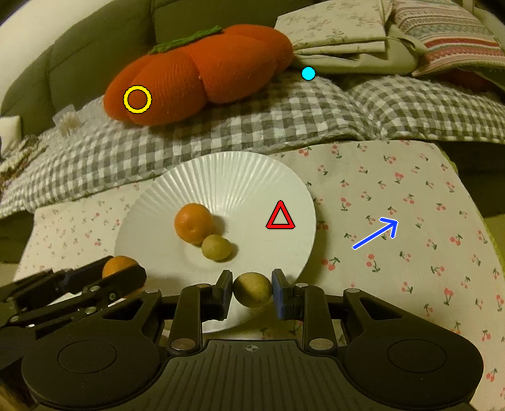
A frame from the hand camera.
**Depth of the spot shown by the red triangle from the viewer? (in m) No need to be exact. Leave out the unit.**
0.24

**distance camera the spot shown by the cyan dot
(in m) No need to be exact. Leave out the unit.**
0.42

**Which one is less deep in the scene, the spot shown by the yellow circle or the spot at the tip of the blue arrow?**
spot at the tip of the blue arrow

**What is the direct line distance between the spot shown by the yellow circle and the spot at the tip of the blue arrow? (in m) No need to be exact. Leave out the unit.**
0.38

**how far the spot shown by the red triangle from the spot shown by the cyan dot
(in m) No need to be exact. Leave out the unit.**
0.37

